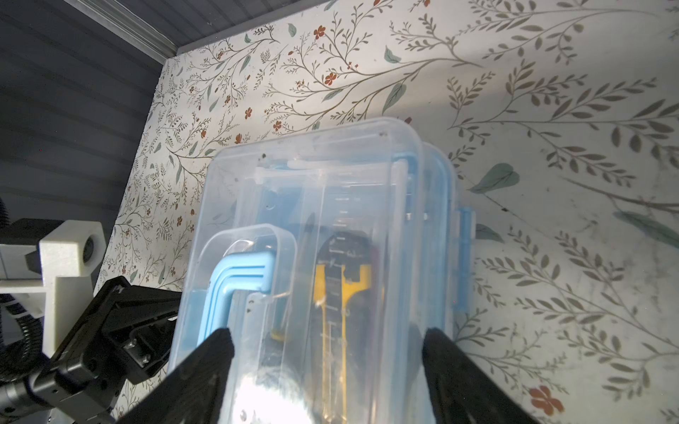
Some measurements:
The gap between the jaw tips and the pale-blue U-shaped handle at (x=244, y=271) is about six centimetres.
